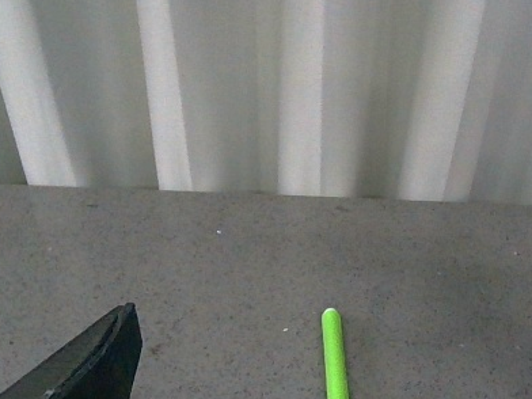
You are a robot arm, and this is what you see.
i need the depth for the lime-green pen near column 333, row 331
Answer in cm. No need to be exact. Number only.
45
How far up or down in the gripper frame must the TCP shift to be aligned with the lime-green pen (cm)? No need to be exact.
down: 24
